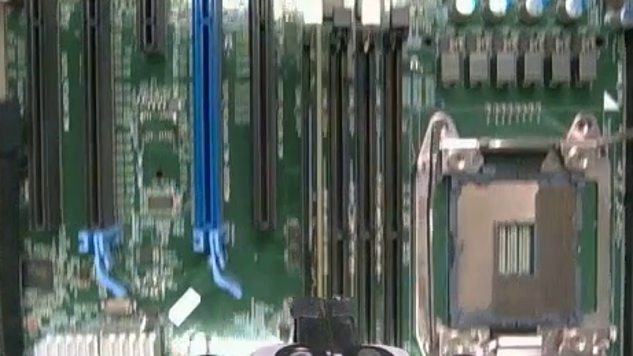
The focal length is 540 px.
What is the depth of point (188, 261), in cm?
20.6
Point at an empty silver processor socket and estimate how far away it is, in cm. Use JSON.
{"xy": [516, 238], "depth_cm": 20.6}
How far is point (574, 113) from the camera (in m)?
0.21
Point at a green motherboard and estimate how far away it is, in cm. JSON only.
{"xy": [162, 143], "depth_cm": 20.4}
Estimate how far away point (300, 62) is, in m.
0.20
